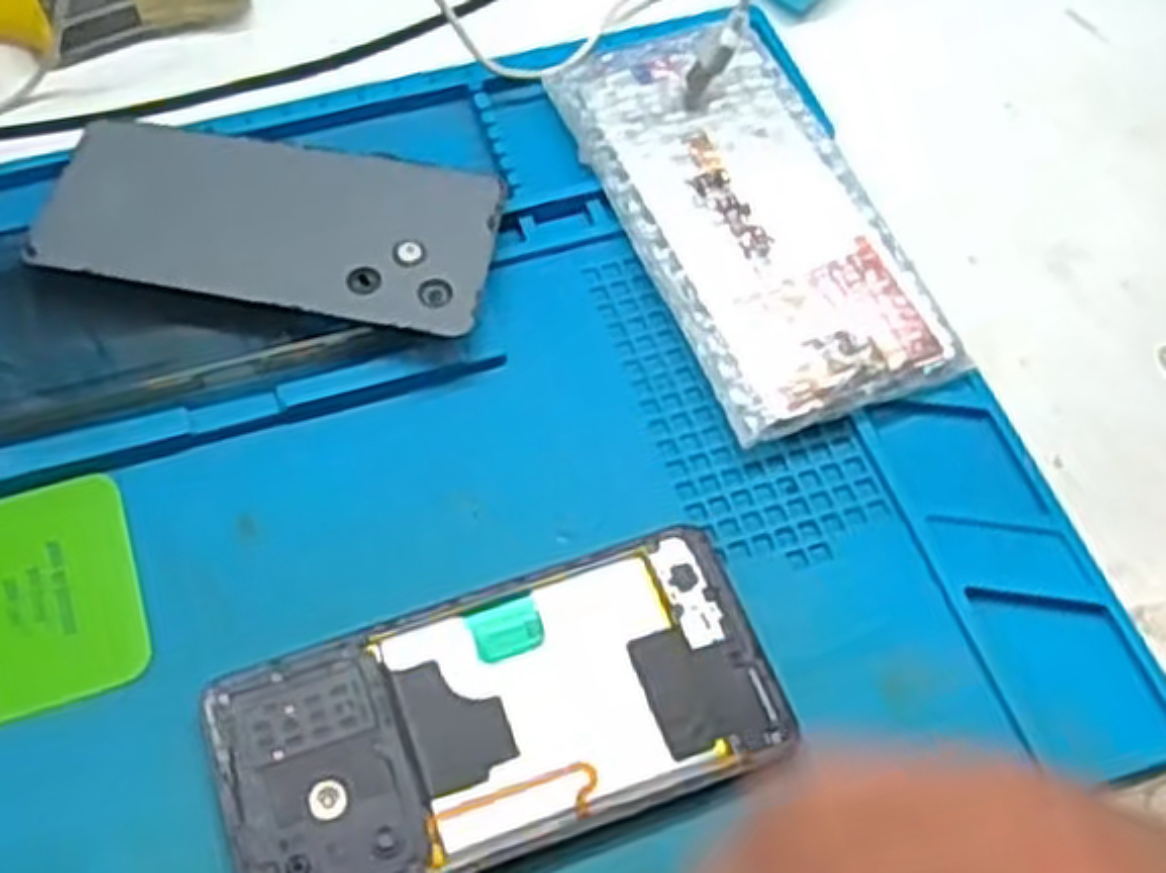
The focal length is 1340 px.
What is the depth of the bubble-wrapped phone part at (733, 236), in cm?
48.7
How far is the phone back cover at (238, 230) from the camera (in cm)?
47.2
